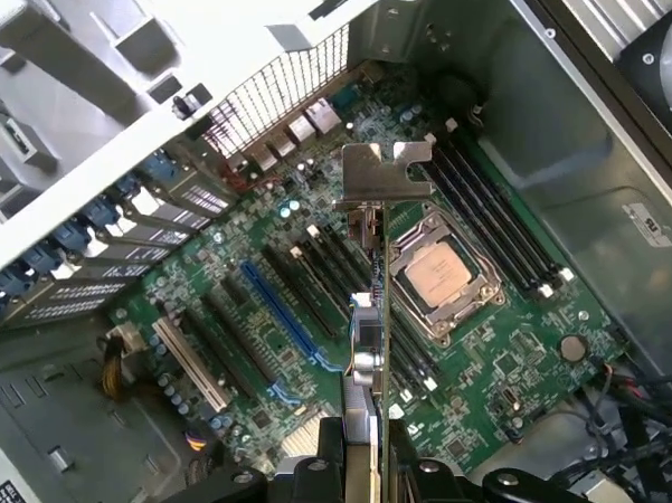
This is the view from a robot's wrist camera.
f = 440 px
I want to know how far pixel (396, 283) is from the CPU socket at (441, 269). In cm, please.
Straight line: 3.6 centimetres.
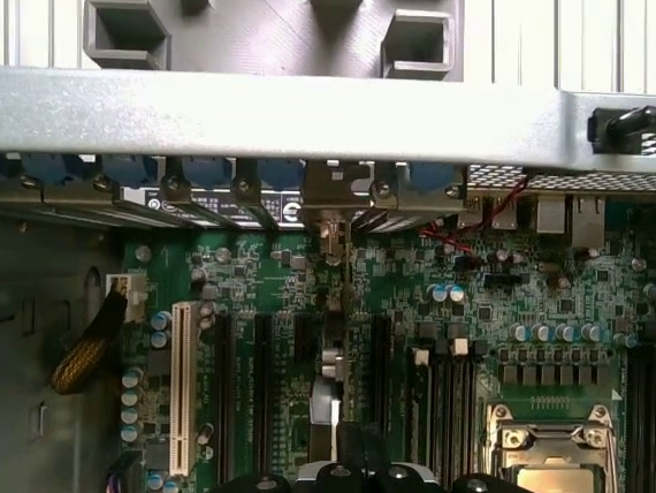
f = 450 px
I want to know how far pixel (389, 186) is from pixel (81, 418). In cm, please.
Straight line: 18.0 centimetres.
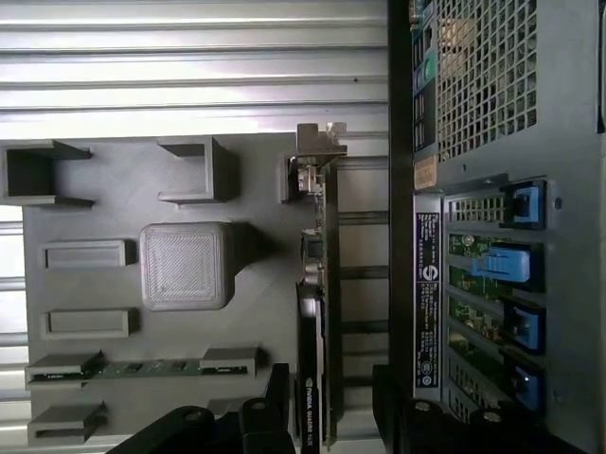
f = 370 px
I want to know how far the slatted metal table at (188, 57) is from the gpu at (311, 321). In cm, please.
Straight line: 20.3 centimetres.
